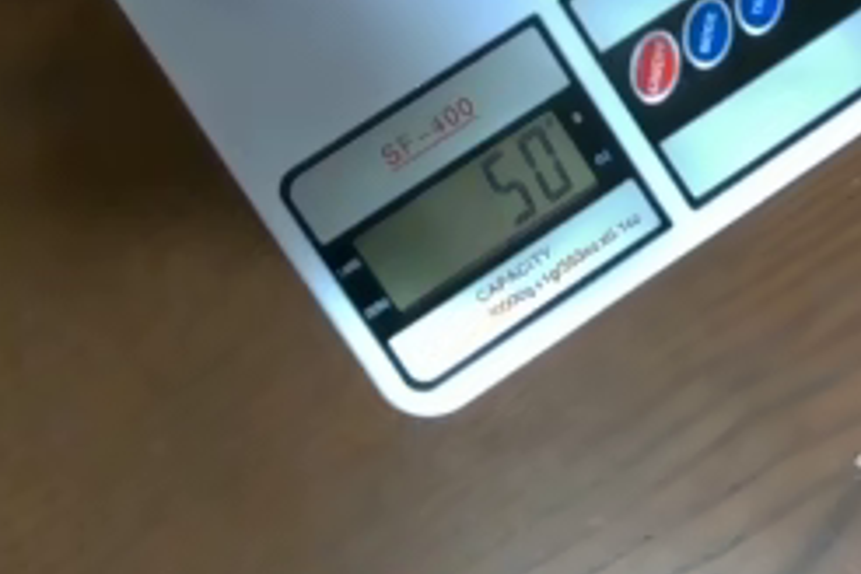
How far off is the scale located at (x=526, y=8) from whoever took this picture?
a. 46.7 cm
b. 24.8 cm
b.
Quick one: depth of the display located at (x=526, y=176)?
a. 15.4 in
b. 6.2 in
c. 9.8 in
c.
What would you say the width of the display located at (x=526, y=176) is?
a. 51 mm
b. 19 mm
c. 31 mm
b.
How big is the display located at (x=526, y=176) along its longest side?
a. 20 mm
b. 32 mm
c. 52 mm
c.
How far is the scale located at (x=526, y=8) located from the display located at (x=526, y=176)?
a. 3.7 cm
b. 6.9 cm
a.
